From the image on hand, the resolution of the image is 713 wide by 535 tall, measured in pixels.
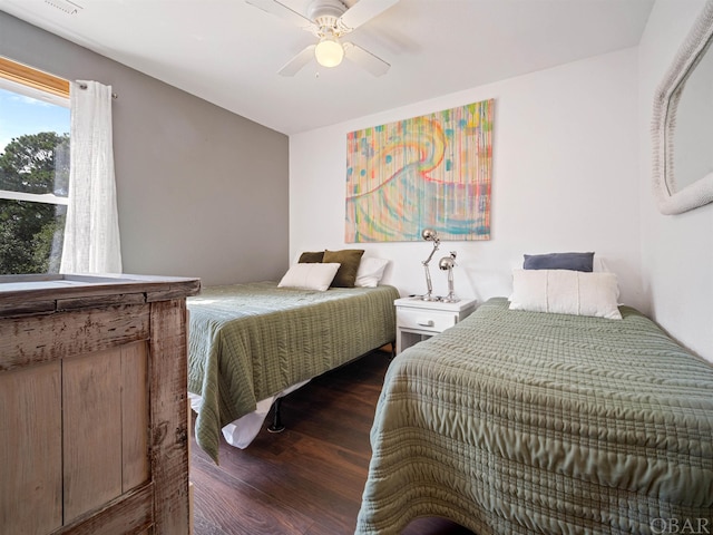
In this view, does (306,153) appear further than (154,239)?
Yes

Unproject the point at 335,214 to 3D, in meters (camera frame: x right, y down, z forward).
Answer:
(-0.23, -0.59, 3.37)

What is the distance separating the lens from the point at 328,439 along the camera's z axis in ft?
5.25

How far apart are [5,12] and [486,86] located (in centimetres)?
324

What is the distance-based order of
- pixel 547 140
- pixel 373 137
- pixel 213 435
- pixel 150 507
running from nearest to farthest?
pixel 150 507, pixel 213 435, pixel 547 140, pixel 373 137

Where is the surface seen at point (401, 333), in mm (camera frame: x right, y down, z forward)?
(376, 552, 2527)

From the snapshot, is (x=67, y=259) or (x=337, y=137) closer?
(x=67, y=259)

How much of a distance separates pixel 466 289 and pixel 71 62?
3.33 metres

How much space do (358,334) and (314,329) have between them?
47 centimetres

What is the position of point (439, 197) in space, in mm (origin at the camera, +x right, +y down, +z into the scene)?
(743, -624, 2717)

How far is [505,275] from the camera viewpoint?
2486 mm

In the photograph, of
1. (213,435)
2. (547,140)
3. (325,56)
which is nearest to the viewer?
(213,435)

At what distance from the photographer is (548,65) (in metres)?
2.27

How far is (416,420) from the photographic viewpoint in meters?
0.99

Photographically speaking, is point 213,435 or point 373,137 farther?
point 373,137

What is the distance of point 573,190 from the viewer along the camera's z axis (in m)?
2.24

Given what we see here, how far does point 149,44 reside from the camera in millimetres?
2045

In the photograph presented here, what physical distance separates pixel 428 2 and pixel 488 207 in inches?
57.5

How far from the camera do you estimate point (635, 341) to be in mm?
1229

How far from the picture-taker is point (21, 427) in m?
0.46

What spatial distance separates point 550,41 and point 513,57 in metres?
0.23

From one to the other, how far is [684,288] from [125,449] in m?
2.00

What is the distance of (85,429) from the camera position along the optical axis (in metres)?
0.52
